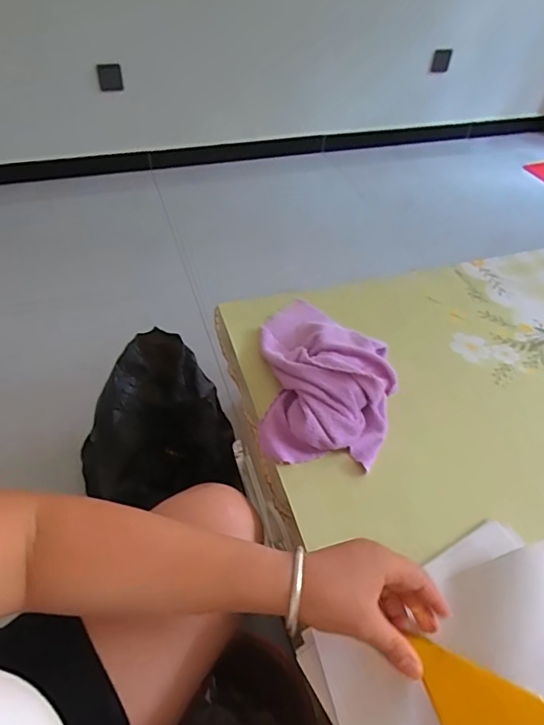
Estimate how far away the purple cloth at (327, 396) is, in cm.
61.1
